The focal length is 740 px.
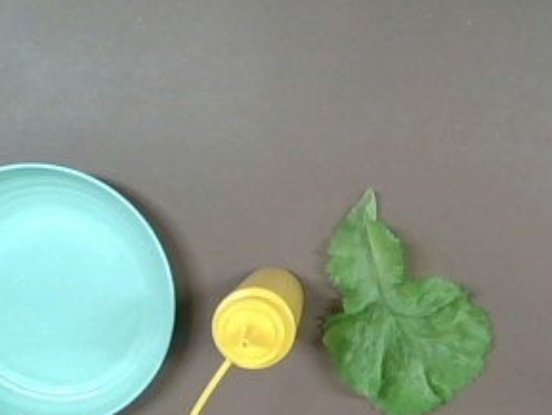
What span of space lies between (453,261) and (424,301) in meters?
0.040

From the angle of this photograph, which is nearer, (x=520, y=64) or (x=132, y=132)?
(x=520, y=64)

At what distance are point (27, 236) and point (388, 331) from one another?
0.919 feet

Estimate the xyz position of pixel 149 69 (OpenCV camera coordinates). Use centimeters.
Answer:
(-8.9, -9.8, 57.1)

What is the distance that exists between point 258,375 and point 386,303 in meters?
0.116

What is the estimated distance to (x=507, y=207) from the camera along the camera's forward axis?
536 millimetres

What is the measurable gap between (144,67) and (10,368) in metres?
0.251

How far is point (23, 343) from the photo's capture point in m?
0.585

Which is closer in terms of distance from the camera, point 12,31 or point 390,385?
point 390,385

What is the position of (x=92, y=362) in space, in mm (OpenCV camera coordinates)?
(-140, 120, 577)

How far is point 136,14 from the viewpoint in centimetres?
57.1

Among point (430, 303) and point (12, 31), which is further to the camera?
point (12, 31)

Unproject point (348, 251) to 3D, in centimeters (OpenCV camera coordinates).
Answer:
(5.4, 3.3, 54.5)

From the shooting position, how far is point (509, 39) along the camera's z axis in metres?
0.533

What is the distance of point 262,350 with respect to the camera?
1.351ft

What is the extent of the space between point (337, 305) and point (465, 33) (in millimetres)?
218

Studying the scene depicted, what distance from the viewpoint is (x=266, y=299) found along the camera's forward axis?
0.423m

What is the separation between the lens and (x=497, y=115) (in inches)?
21.06

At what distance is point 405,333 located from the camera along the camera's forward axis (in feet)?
1.763

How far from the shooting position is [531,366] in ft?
1.757

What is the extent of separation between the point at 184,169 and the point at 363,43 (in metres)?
0.160
